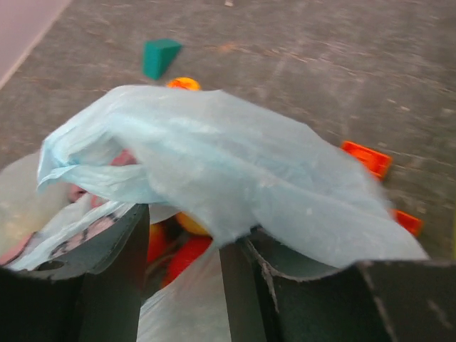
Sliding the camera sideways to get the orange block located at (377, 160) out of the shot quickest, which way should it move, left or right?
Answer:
left
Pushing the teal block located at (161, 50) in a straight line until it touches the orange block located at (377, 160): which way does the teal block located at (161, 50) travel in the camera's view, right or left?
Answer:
right
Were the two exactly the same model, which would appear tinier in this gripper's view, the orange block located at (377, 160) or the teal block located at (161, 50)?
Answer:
the teal block
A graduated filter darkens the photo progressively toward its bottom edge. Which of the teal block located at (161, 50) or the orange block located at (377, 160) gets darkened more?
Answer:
the orange block
